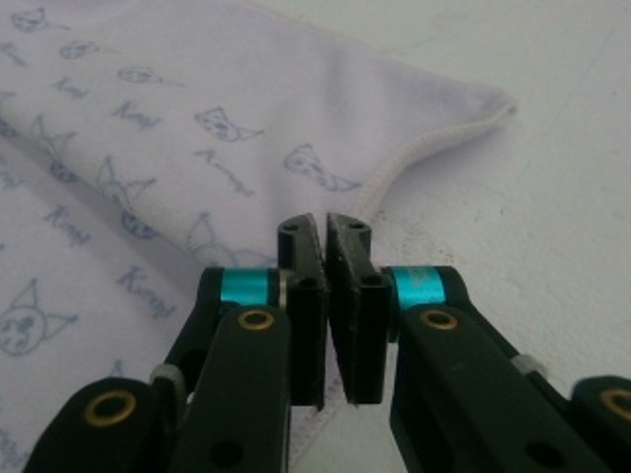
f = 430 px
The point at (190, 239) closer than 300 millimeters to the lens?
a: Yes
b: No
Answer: a
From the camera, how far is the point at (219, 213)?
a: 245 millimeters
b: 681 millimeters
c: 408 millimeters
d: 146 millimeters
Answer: d
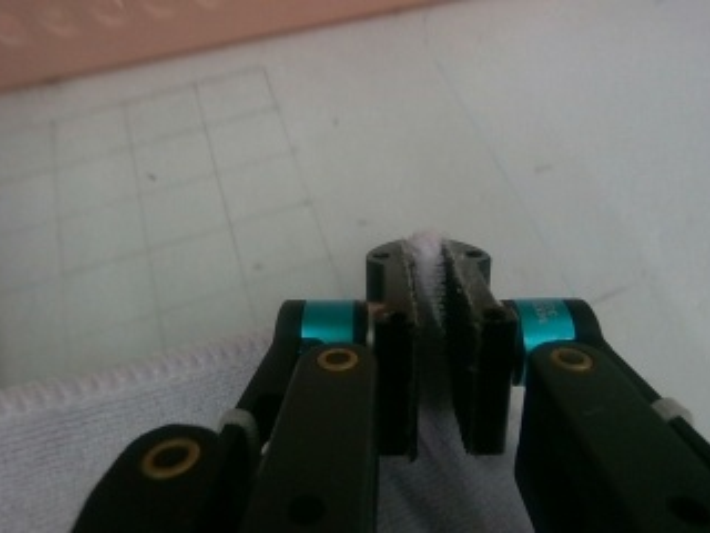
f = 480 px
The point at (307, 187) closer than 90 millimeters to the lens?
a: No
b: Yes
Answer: a
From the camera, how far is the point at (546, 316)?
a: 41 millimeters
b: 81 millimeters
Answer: b
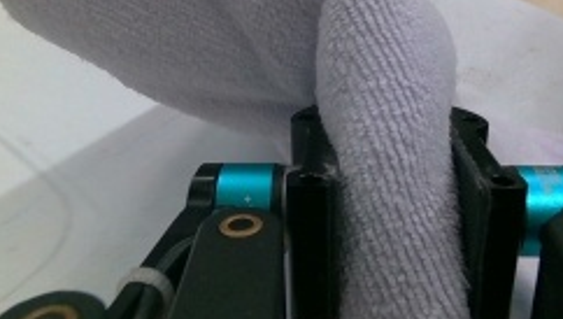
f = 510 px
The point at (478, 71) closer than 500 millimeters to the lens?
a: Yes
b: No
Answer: a
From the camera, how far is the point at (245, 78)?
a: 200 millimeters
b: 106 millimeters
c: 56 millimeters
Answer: b
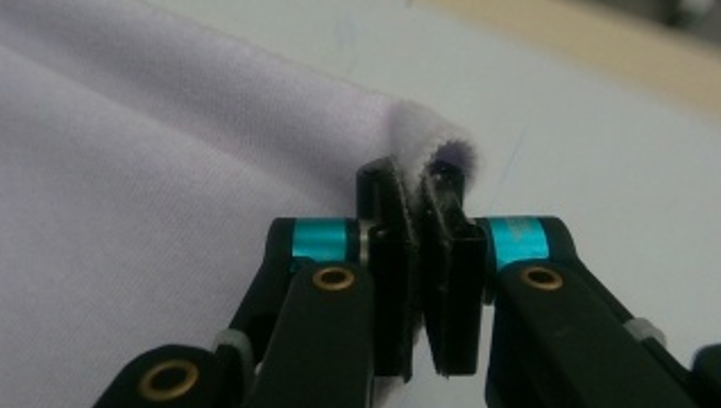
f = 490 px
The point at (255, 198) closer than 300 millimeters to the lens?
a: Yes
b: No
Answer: a
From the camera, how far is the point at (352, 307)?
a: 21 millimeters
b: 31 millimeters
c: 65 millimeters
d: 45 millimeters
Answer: c
